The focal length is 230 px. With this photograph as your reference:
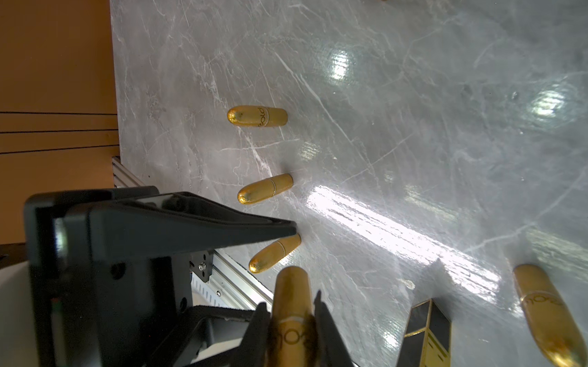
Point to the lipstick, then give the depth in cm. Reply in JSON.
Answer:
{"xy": [291, 284], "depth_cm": 10.5}

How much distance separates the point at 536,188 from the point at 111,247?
0.238 meters

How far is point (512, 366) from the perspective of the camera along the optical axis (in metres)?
0.179

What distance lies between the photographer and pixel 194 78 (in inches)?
13.18

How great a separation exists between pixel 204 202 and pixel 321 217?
147mm

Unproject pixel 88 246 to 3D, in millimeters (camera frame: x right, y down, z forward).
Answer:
(-75, 21, 83)

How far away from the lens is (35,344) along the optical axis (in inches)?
3.64

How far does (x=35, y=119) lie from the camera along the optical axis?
452 millimetres

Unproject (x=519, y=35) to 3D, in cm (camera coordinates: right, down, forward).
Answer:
(14.1, -8.6, 14.4)

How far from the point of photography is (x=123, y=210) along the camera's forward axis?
87mm

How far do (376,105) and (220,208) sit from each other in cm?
15.3

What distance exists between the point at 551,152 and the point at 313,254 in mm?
209

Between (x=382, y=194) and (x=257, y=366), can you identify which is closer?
(x=257, y=366)

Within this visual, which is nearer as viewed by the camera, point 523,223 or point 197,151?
point 523,223

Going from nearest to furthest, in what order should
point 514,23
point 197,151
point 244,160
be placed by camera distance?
point 514,23
point 244,160
point 197,151

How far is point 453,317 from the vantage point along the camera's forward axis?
0.645 ft

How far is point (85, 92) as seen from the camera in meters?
0.495

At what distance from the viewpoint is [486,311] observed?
0.597 feet
